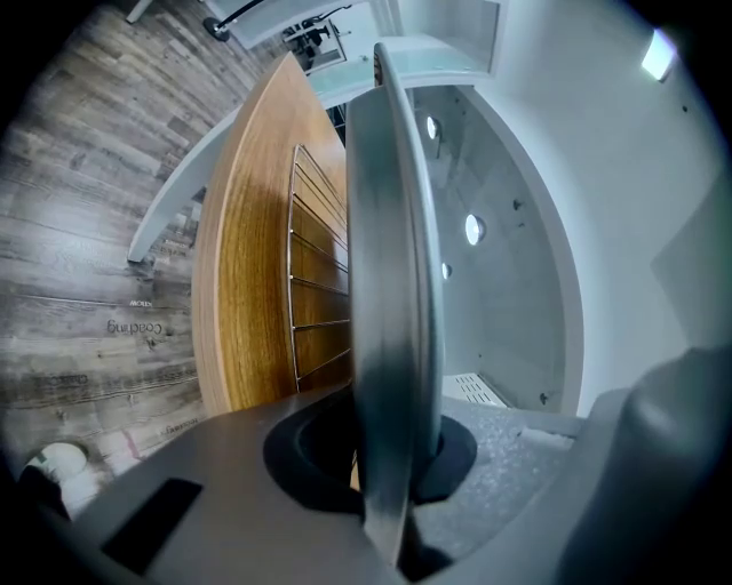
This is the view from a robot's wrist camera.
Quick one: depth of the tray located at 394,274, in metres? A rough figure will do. It's roughly 0.06 metres from the lens.
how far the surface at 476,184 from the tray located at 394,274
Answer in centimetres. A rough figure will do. It's about 474 centimetres.
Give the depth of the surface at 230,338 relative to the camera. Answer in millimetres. About 62 millimetres.
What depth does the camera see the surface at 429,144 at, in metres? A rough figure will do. It's roughly 3.48 metres from the lens.
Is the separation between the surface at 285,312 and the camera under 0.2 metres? yep
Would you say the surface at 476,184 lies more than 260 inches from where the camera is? nope
